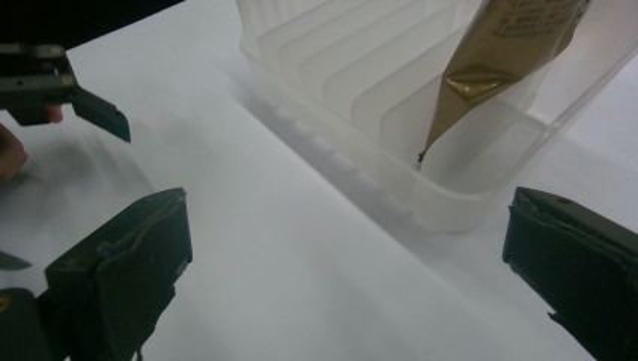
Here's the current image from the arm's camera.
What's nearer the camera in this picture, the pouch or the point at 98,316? the point at 98,316
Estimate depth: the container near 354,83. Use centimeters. 21.1 centimeters
